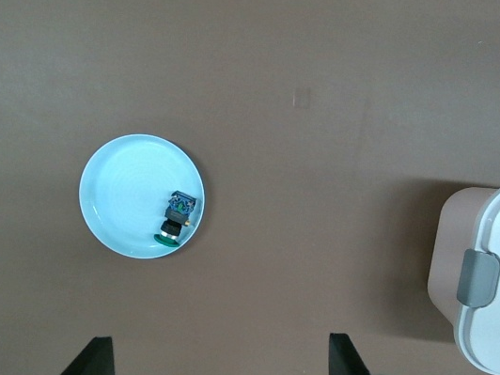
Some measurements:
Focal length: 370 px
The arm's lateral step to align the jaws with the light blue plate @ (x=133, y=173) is 157 mm left.
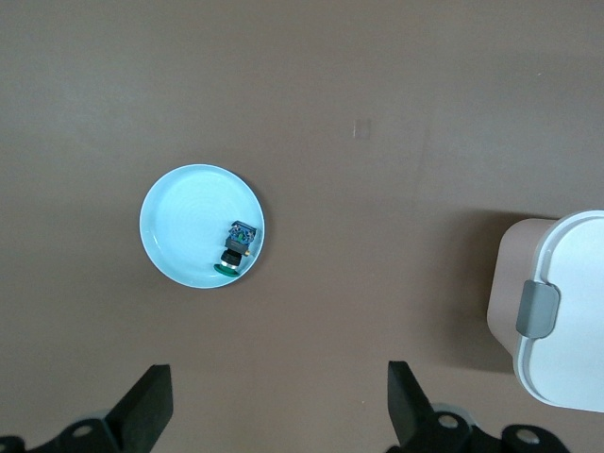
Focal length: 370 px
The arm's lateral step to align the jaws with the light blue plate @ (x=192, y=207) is 159 mm left.
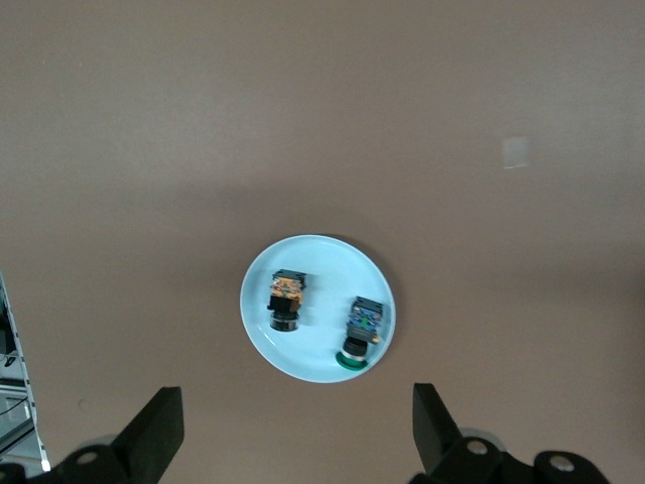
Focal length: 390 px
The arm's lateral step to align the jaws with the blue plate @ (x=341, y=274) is 28 mm right.
